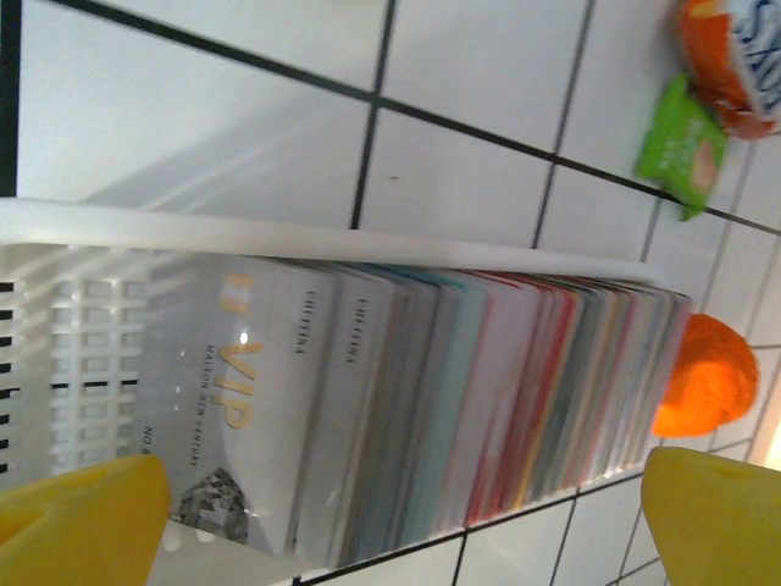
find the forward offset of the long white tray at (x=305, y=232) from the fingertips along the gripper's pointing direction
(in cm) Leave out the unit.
4.8
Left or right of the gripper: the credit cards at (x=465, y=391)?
right
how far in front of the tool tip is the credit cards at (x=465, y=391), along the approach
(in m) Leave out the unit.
0.050
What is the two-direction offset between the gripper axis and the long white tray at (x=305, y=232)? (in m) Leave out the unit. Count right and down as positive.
(-0.023, -0.033)
